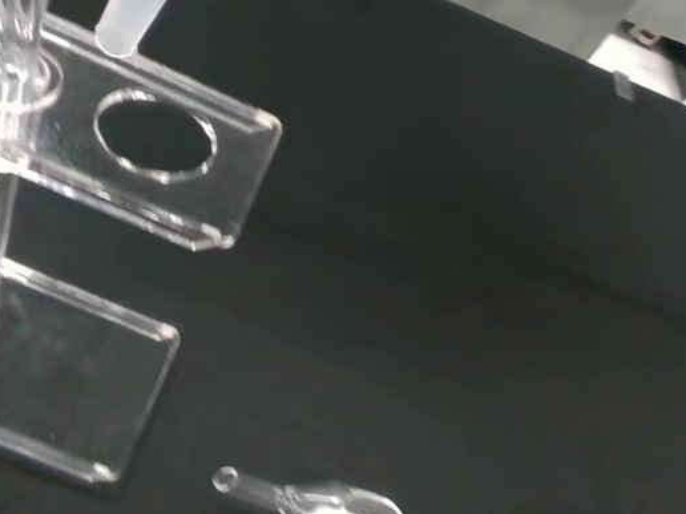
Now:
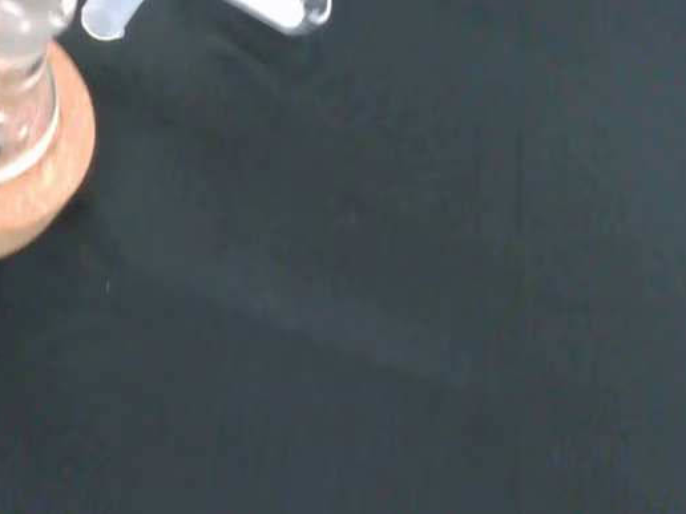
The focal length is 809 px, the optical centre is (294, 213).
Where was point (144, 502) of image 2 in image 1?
out of view
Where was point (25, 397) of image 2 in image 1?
out of view
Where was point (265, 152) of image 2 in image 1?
out of view
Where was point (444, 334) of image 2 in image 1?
out of view
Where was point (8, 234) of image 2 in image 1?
out of view
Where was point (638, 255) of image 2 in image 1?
out of view
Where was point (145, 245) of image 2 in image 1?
out of view
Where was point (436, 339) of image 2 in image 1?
out of view
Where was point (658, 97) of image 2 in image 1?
out of view
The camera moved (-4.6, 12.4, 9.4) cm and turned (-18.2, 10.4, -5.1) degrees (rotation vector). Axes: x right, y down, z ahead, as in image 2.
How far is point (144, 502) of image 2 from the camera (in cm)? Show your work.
Match in image 1: out of view, so can't triangulate
Estimated depth ≈ 25.9 cm
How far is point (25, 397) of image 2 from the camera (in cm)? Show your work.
Match in image 1: out of view, so can't triangulate
Estimated depth ≈ 25.1 cm
